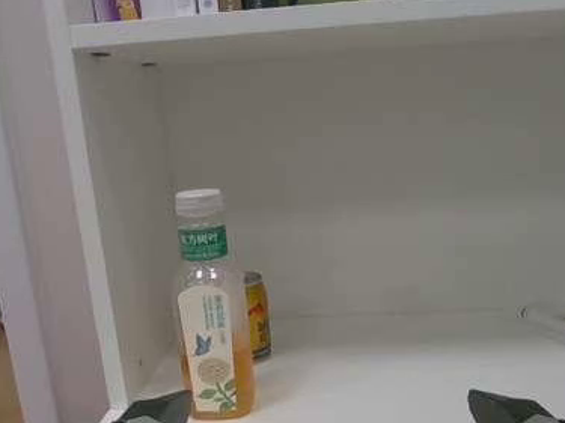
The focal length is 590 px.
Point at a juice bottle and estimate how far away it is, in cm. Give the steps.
Position in the image: (210, 286)
Edge pixels: (200, 191), (222, 418)
Size in pixels = √((222 - 200)² + (418 - 191)²) = 228 px
Physical size ≈ 20.2 cm
Distance = focal length · physical size / size in pixels = 590 · 20.2 / 228 = 52.3 cm
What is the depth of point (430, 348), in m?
0.658
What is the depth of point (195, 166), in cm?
73.7
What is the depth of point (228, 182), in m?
0.739
